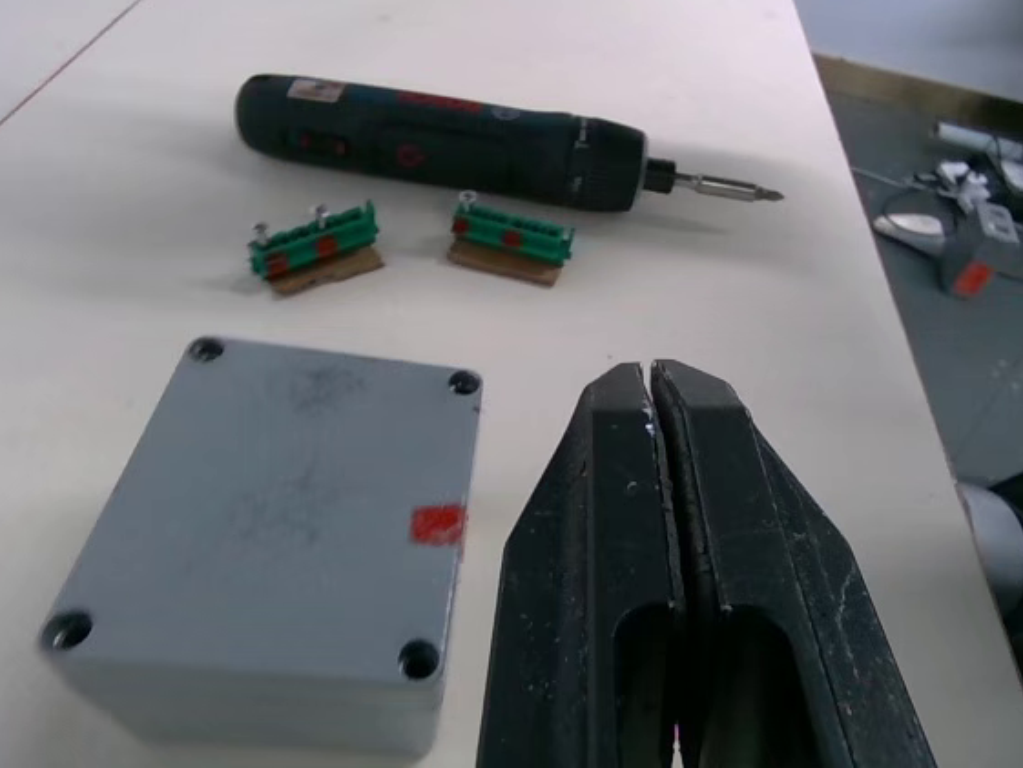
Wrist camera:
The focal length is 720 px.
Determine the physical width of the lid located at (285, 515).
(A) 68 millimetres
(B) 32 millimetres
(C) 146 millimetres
A
